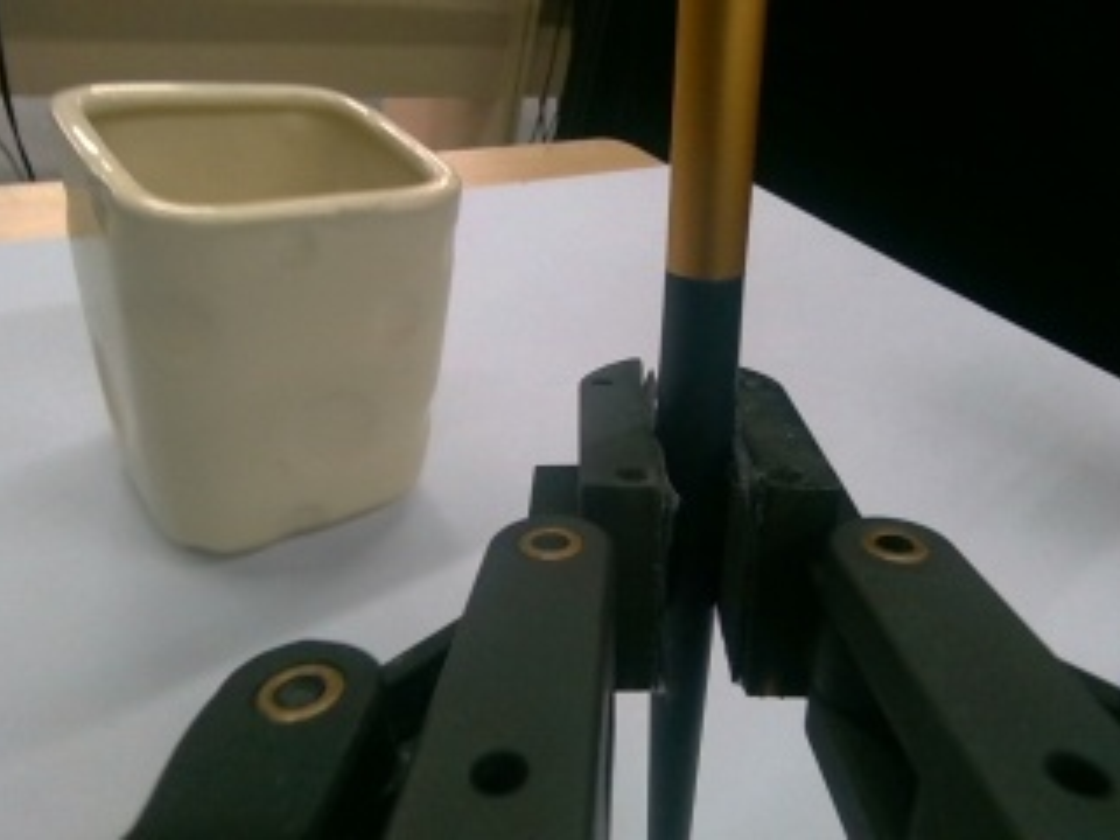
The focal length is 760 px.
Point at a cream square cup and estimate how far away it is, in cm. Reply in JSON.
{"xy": [267, 208], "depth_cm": 16.0}
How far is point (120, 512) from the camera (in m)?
0.225
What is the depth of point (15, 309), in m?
0.285
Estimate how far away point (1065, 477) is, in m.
0.358
